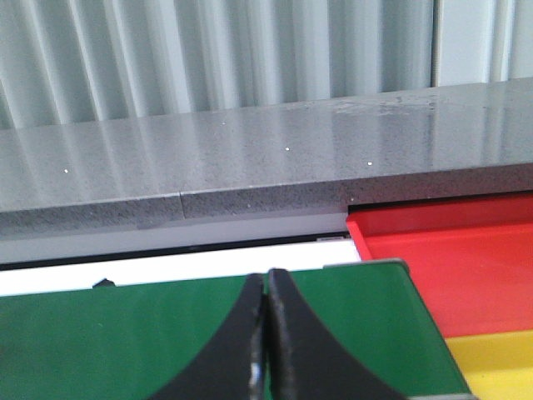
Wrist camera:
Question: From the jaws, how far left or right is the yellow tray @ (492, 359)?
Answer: Right: 7.3 in

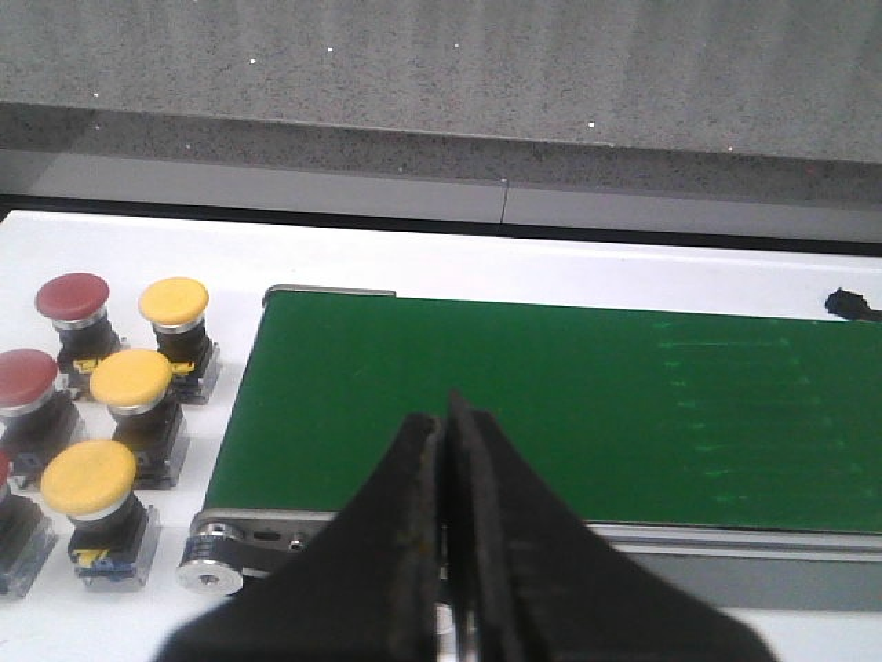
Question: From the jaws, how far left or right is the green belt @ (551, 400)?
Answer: Right: 2.4 in

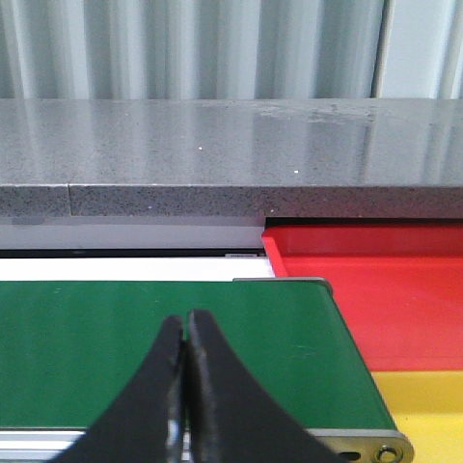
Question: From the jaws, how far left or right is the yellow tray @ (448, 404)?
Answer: Right: 7.2 in

